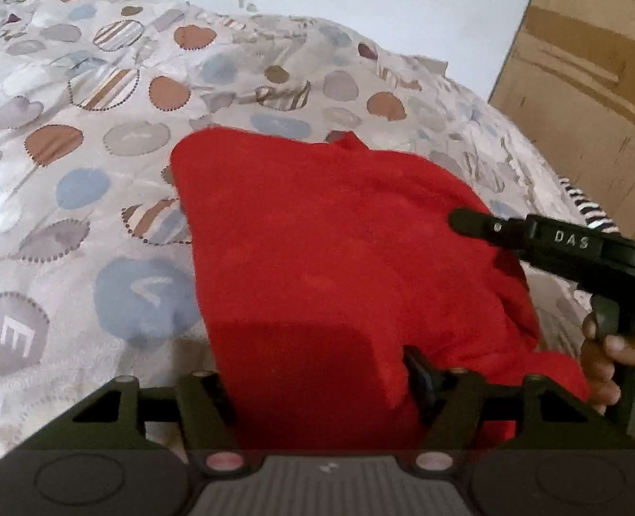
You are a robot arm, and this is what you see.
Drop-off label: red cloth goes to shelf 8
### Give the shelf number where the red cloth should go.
The red cloth should go to shelf 8.

### How far is the pale cream quilt located at (62,141) from me, looking through this camera? A rough figure will do. Write numbers in words.
Twenty-seven centimetres.

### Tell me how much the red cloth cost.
Can't tell from the photo.

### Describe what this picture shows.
A red cloth lies on a pale bedspread patterned with hearts and ovals, with black gripper parts in the foreground and a hand holding a black device marked DAS at the right.

### Estimate the distance from the camera to pixel (78,23). A rough figure will do. Write numbers in words.
Thirty-seven centimetres.

### Depth to pixel (205,429), please. A rough figure will do. Write numbers in words.
Seven centimetres.

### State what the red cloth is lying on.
The red cloth is lying on a pale patterned bedspread.

